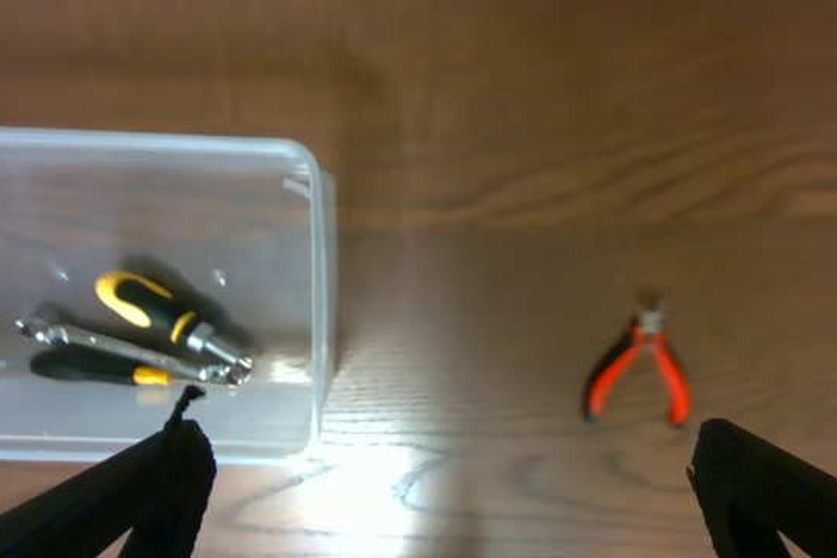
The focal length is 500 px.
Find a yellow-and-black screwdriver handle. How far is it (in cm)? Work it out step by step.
Location: (140, 301)
Edge pixels: (97, 280), (193, 328)
Apparent span = √((193 − 97)² + (328 − 280)²) = 107 px
True span ≈ 7.4 cm
Distance = focal length × true span ÷ apparent span = 500 × 7.4 ÷ 107 = 34.6 cm
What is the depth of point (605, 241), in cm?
37.4
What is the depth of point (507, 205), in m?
0.37
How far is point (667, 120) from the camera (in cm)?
36.2
